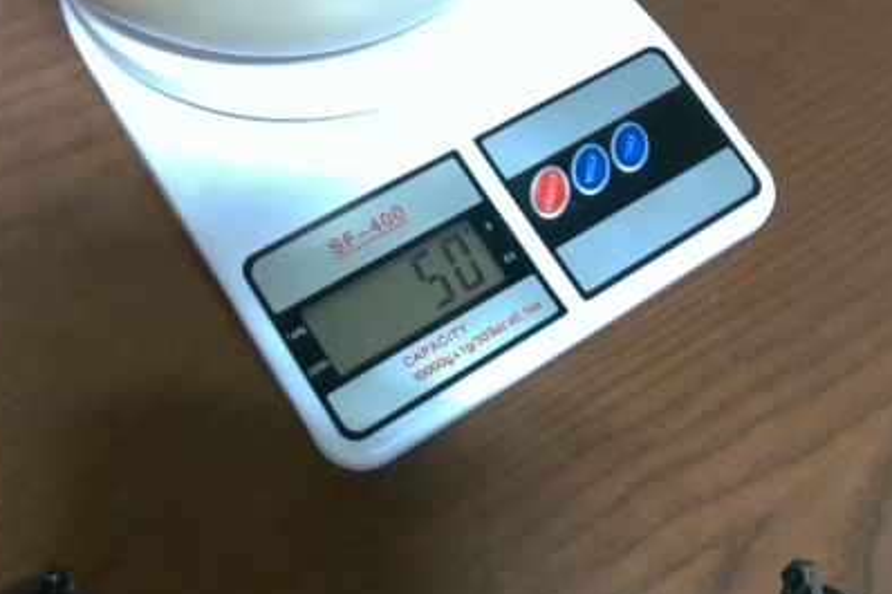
1. Grasp planning: width of the display at pixel [444, 272]? Reply in plain English.
0.020 m wide.
2. Please report the distance between the lens and the white digital scale at pixel [449, 187]. Reply in plain English.
Approximately 0.197 m.
3. Give me the longest visible dimension of the display at pixel [444, 272]. Reply in plain English.
Looks like 0.051 m.
